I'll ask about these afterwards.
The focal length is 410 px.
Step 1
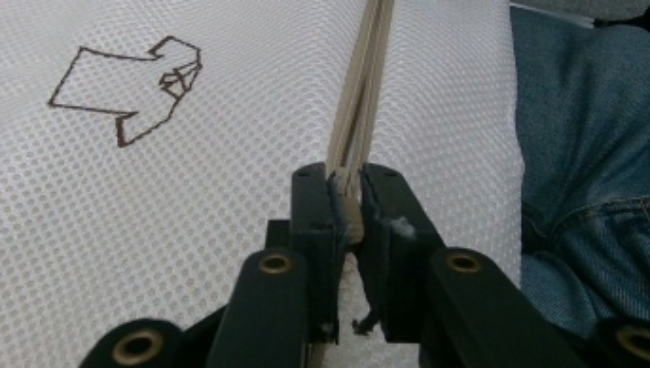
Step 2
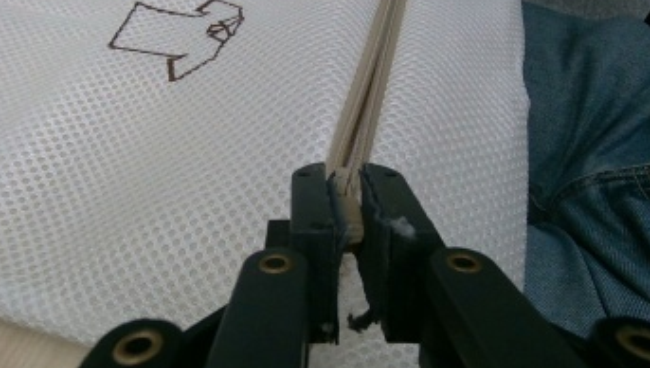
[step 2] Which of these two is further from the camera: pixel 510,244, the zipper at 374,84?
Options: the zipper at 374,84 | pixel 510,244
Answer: the zipper at 374,84
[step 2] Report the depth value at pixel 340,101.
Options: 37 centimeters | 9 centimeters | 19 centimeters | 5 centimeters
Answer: 19 centimeters
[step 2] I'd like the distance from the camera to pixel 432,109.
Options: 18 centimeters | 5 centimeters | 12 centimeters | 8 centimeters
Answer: 18 centimeters
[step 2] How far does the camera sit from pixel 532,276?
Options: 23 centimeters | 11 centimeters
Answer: 23 centimeters
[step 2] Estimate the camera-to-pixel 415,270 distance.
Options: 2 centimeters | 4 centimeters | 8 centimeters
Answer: 8 centimeters
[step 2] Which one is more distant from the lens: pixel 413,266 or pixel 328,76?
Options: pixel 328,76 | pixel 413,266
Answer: pixel 328,76
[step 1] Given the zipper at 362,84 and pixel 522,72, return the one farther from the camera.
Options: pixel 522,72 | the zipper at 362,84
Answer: pixel 522,72
